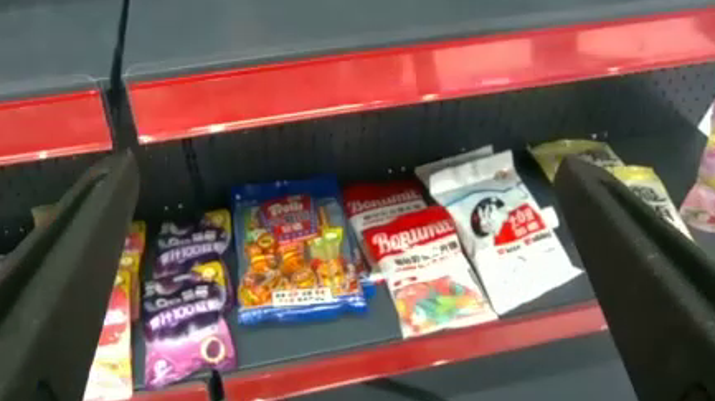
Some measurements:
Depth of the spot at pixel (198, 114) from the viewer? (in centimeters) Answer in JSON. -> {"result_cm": 35.3}
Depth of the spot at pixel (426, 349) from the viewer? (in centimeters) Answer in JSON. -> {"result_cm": 67.2}
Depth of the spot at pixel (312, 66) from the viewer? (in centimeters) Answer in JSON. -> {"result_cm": 35.7}
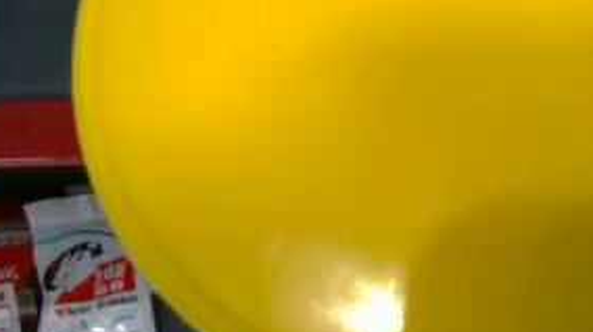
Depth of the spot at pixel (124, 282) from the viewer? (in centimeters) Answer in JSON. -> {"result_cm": 78.8}
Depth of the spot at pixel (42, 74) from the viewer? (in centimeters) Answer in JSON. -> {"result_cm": 44.9}
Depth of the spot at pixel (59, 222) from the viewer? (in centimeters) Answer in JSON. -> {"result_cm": 83.9}
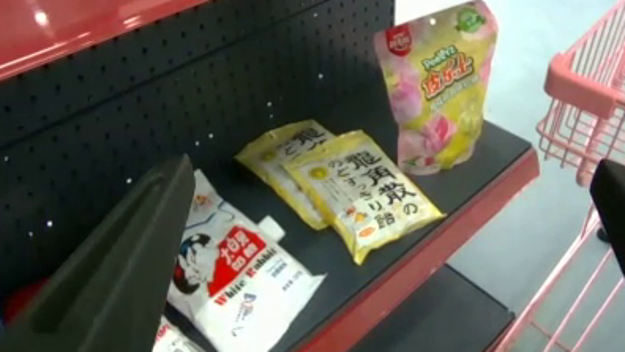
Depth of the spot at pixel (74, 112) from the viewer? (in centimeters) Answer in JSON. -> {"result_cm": 57.8}
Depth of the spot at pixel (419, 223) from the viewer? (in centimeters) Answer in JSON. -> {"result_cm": 60.4}
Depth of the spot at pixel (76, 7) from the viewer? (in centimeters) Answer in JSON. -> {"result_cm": 23.0}
